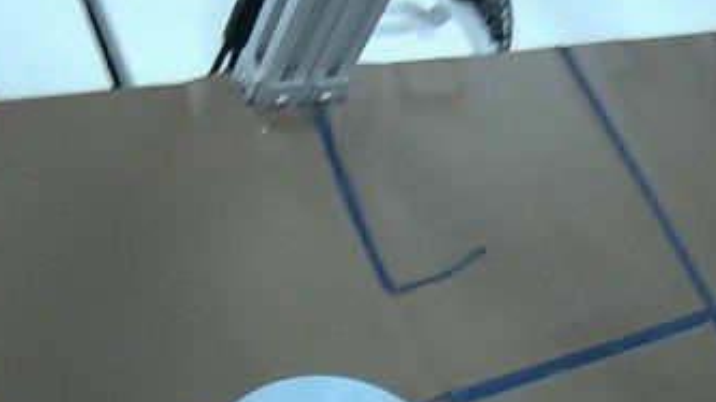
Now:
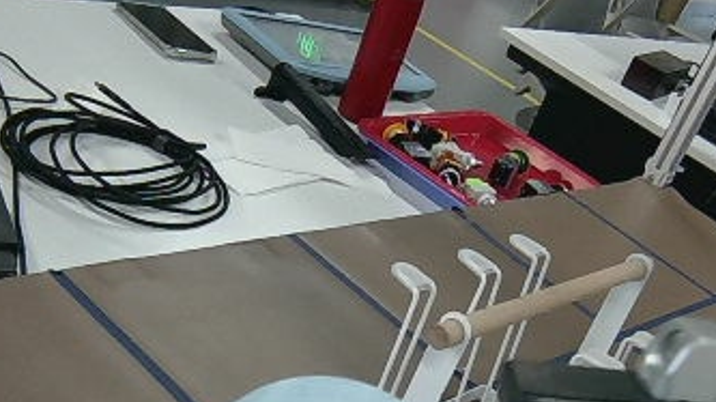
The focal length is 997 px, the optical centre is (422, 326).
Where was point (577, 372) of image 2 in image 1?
moved
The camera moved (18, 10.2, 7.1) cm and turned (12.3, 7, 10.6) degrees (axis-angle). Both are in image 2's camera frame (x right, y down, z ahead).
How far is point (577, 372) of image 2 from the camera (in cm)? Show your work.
Match in image 1: it moved, so can't triangulate
Depth ≈ 17.9 cm
